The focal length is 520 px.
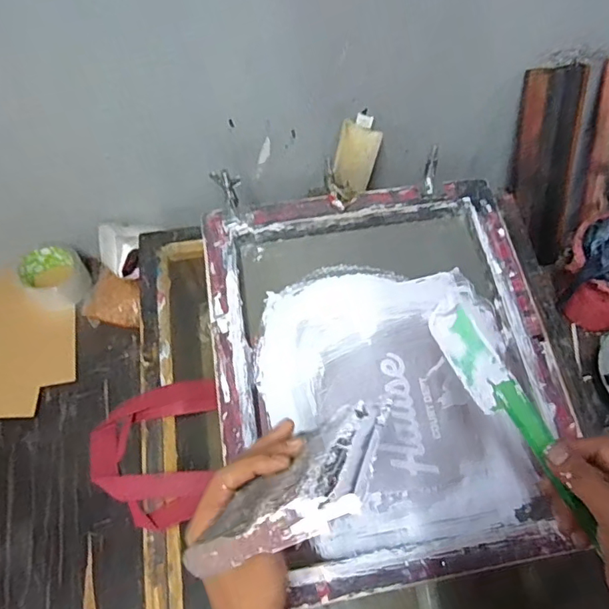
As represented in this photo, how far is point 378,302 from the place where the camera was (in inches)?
24.93

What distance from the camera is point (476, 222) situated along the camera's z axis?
0.66 meters

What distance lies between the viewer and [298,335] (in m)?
0.62

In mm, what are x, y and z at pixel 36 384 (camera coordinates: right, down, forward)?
(-379, 120, 786)

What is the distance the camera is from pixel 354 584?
445 millimetres

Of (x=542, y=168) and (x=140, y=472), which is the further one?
(x=542, y=168)

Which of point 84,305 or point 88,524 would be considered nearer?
point 88,524

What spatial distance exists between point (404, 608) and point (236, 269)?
0.44 metres

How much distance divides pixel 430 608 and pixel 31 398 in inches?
24.15

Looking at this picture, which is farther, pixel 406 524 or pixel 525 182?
pixel 525 182

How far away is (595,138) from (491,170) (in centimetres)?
15.4

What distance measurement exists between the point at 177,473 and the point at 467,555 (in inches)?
12.19

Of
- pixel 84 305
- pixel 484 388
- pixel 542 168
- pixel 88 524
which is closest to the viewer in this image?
pixel 484 388

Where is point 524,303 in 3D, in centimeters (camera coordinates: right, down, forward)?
(25.7, 0.0, 58.5)

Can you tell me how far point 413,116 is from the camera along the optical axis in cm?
82.5

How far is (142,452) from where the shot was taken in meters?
0.56

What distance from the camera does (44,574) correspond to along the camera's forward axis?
648 mm

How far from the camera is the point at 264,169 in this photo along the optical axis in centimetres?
80.8

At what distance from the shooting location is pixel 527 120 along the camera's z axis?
0.73m

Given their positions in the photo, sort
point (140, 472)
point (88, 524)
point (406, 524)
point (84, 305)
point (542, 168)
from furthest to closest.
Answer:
point (84, 305) > point (542, 168) > point (88, 524) > point (140, 472) > point (406, 524)

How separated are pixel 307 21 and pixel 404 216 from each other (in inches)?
12.40

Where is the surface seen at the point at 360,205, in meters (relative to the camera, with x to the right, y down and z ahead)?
(0.074, -0.120, 0.674)

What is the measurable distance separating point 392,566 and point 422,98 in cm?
66.6
